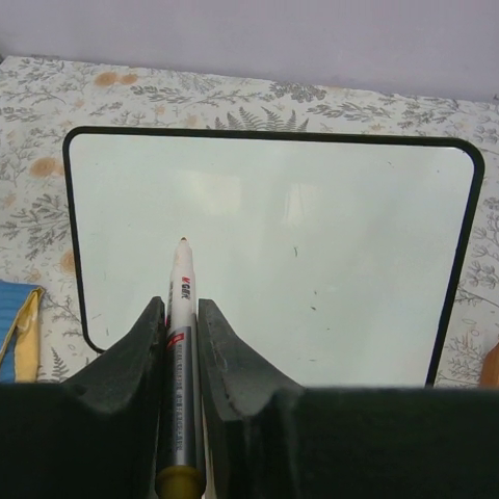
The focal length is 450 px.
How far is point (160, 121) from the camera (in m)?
0.65
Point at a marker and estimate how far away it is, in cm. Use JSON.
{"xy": [186, 423], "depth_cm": 9.4}
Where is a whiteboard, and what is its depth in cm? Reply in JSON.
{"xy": [323, 218], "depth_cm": 31.5}
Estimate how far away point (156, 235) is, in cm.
36.4
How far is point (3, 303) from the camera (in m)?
0.48
